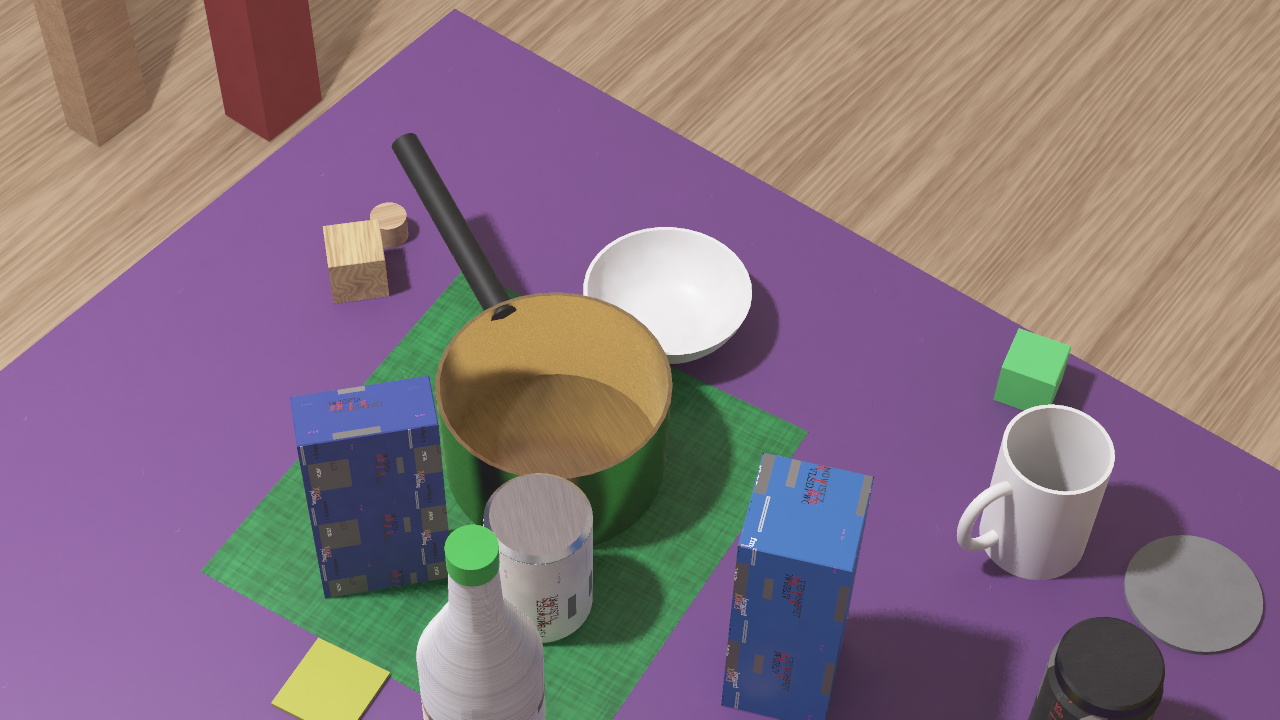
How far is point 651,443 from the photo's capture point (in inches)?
57.02

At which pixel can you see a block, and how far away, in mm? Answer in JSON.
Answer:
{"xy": [1031, 371], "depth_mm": 1554}

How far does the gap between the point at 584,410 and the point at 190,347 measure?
31.5 centimetres

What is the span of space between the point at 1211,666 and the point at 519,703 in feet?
1.730

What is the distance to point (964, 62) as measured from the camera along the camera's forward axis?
3039 mm

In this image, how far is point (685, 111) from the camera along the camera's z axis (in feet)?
9.721

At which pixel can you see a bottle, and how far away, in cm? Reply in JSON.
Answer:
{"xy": [479, 642], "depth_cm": 118.0}

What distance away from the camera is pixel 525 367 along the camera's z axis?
1579 millimetres

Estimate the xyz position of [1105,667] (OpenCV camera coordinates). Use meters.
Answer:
(0.299, 0.197, 1.315)

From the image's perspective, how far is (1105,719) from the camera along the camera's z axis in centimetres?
131.0

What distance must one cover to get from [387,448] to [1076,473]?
19.89 inches

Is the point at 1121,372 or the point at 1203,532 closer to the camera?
the point at 1203,532

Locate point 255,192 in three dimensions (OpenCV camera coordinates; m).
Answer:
(-0.321, -0.140, 1.710)

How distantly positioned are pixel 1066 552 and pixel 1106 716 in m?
0.182

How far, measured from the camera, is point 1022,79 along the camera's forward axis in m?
3.019

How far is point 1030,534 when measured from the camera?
4.746 feet

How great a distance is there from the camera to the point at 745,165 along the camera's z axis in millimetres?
2898

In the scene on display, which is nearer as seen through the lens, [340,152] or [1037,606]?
[1037,606]

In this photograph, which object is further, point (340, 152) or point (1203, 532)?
point (340, 152)
